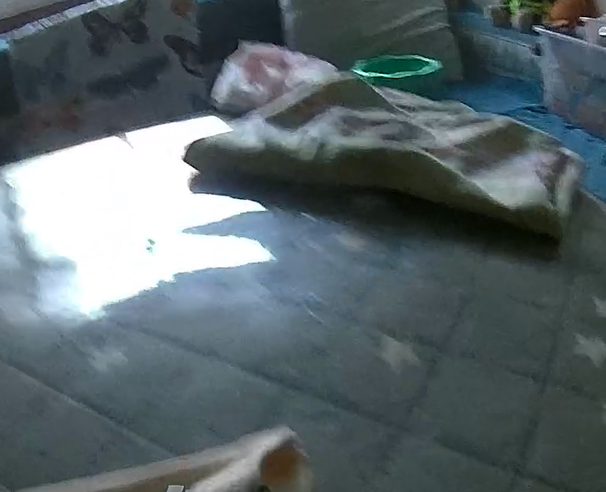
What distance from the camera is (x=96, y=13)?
5.422 feet

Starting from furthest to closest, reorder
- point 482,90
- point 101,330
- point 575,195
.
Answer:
point 482,90, point 575,195, point 101,330

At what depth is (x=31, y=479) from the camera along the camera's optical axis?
20.8cm

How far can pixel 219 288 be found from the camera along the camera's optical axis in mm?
323

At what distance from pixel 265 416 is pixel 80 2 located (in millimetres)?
2241

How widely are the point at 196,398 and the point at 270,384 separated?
0.033m

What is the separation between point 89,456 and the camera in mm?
220

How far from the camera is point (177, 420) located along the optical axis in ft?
0.774

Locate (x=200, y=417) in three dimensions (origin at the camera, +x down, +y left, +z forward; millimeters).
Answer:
(72, 43, 237)

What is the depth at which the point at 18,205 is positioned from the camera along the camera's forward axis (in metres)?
0.469

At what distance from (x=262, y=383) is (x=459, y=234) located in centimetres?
17.1

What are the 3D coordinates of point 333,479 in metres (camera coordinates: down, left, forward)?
(0.086, -0.013, 0.205)

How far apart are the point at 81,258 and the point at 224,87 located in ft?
1.075

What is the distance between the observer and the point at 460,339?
27.1 cm

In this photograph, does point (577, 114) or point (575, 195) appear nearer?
point (575, 195)

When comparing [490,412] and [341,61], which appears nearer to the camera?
[490,412]

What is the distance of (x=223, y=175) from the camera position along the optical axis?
0.466 metres

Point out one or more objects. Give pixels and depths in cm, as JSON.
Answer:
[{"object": "crumpled pale cloth", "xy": [387, 147], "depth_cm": 40.0}]
